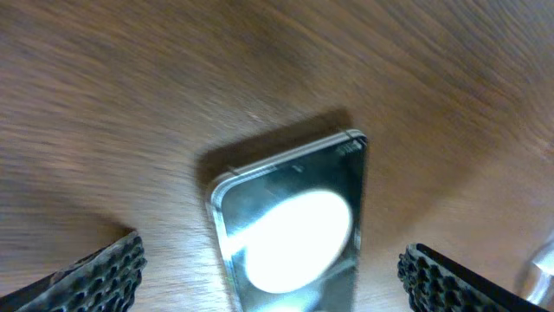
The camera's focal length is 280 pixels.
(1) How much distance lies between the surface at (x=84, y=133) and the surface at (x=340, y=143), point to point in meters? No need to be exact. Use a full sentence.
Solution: The surface at (x=340, y=143) lies at a distance from the surface at (x=84, y=133) of about 0.09 meters.
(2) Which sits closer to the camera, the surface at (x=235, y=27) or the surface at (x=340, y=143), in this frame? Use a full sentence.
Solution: Weighing the surface at (x=235, y=27) against the surface at (x=340, y=143) for camera distance, the nearer is the surface at (x=235, y=27).
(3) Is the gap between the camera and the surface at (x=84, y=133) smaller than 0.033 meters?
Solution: No.
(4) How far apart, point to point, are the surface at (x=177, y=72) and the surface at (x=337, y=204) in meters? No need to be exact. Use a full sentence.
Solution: The Euclidean distance from the surface at (x=177, y=72) to the surface at (x=337, y=204) measures 0.09 meters.
